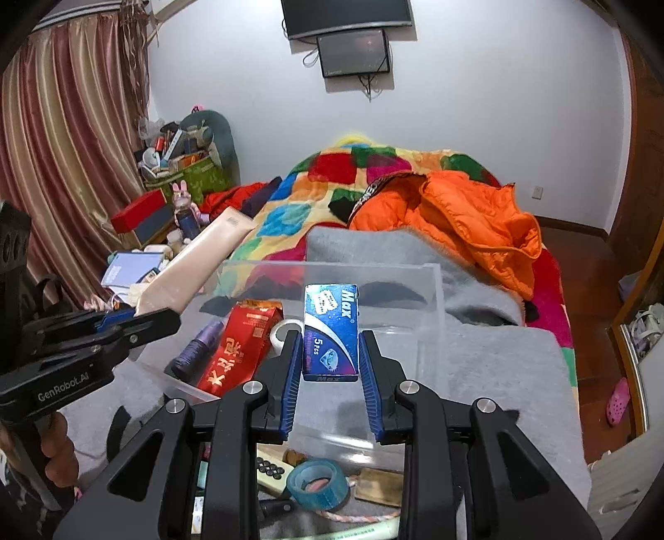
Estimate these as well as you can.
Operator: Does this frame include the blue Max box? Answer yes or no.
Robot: Yes.
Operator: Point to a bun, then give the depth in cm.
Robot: Not in the image.
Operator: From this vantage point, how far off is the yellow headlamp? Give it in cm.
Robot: Not in the image.
